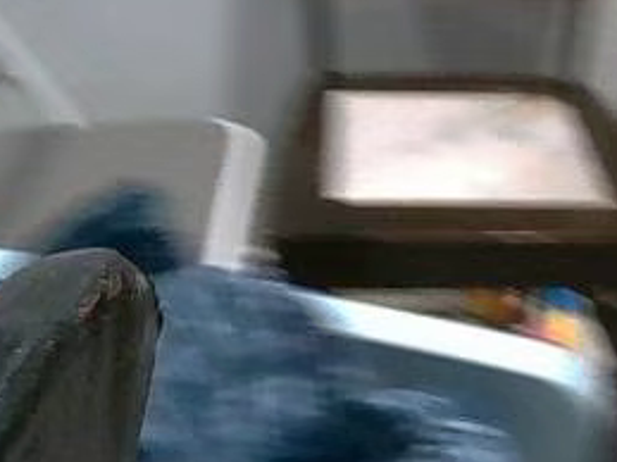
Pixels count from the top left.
Operator: i need the depth for pixel (377,325)
[mm] A rough figure will do.
Robot: ~453 millimeters.
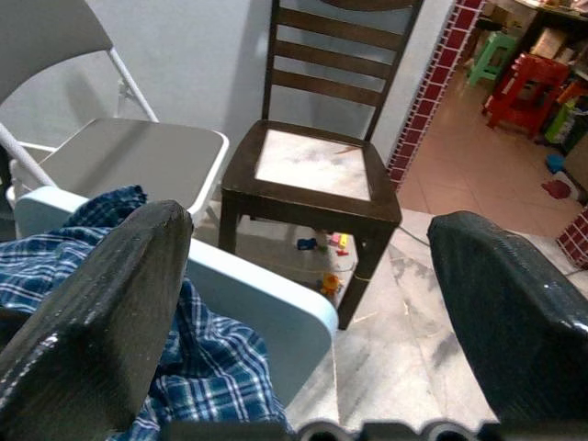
Operator: i need the depth for pixel (350,348)
[mm] A rough figure will do.
Robot: ~1070 millimeters.
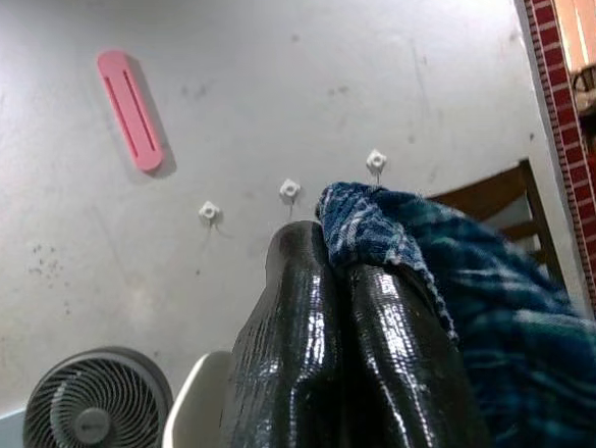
Operator: i need the depth for pixel (51,156)
[mm] A rough figure will do.
Robot: ~1049 millimeters.
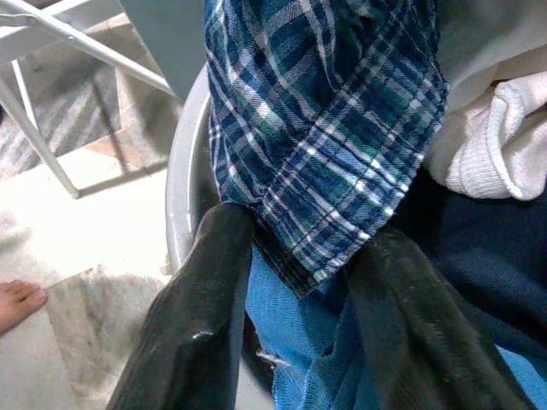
Operator: i need the depth for pixel (57,172)
[mm] A rough figure will do.
Robot: ~719 millimeters.
